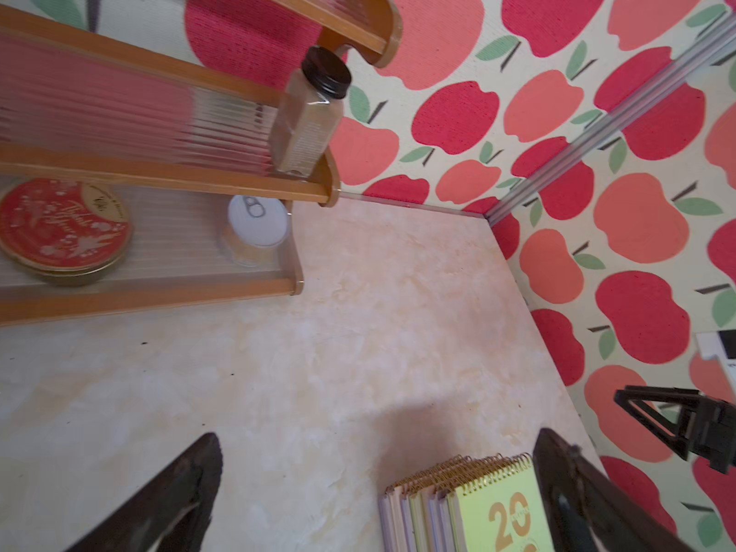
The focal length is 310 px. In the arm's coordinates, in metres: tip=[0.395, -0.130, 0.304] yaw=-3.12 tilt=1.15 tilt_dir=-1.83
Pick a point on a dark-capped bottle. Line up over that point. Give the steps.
Dark-capped bottle: pixel (311, 115)
Spot straight below the gripper: (216, 480)
Error right in the image ~ -0.024 m (as if seen from straight overhead; perspective puts the point's pixel right of the landing spot)
Error up in the image ~ 0.242 m
Image right, in the arm's axes = (cos(yaw), sin(yaw)) = (cos(-3.12), sin(-3.12)) = (-1.000, -0.022)
Image up, in the arm's axes = (-sin(yaw), cos(yaw)) = (0.022, -1.000)
Move = error right * image right + error up * image up = -0.024 * (-1.000, -0.022) + 0.242 * (0.022, -1.000) = (0.029, -0.241) m
Target = tip + move = (0.395, -0.130) + (0.029, -0.241) = (0.424, -0.371) m
Distance to move = sqrt(0.029**2 + (-0.241)**2) = 0.243 m
Lined up to begin with (within 0.02 m)? 0.243 >= 0.02, so no
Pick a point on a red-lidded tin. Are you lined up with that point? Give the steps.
Red-lidded tin: pixel (61, 229)
Spot straight below the gripper: (216, 480)
Error right in the image ~ -0.190 m
Error up in the image ~ 0.179 m
Image right, in the arm's axes = (cos(yaw), sin(yaw)) = (cos(-3.12), sin(-3.12)) = (-1.000, -0.022)
Image up, in the arm's axes = (-sin(yaw), cos(yaw)) = (0.022, -1.000)
Move = error right * image right + error up * image up = -0.190 * (-1.000, -0.022) + 0.179 * (0.022, -1.000) = (0.194, -0.175) m
Target = tip + move = (0.395, -0.130) + (0.194, -0.175) = (0.589, -0.305) m
Distance to move = sqrt(0.194**2 + (-0.175)**2) = 0.261 m
Lined up (within 0.02 m)? 0.261 >= 0.02, so no
